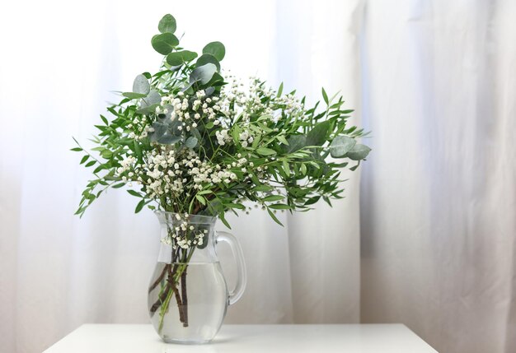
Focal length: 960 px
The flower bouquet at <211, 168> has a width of 45 cm.
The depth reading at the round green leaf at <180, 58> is 164 cm.
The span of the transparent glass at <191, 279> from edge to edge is 16 cm.
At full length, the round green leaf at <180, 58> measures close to 5 cm.
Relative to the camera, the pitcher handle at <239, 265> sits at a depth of 175 cm.
